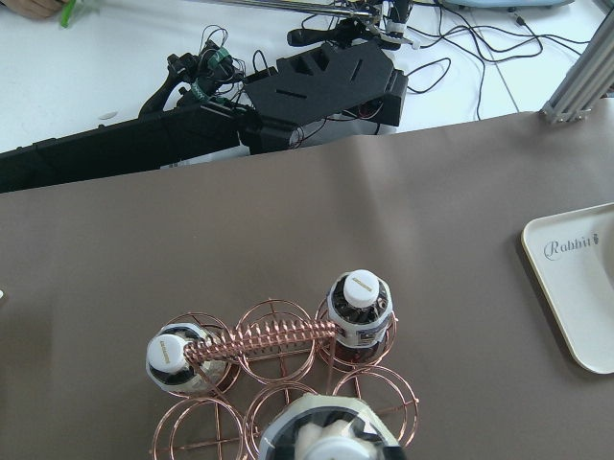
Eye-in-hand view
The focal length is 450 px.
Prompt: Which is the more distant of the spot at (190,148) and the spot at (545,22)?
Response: spot at (545,22)

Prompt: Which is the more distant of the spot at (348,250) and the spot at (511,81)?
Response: spot at (511,81)

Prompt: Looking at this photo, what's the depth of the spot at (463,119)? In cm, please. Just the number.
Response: 86

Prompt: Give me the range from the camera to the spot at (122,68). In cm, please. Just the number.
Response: 94

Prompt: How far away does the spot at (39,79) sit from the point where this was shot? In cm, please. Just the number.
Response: 93

